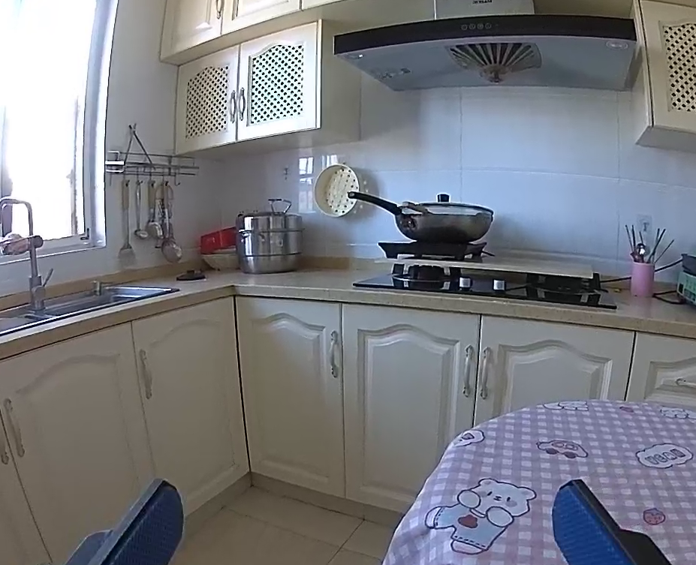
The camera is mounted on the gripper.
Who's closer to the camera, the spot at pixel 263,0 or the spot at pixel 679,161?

spot at pixel 679,161

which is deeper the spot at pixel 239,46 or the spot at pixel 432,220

spot at pixel 239,46

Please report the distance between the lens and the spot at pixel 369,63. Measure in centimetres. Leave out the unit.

145

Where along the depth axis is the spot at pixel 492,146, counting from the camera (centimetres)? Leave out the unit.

164

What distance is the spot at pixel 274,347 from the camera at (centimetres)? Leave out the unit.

148

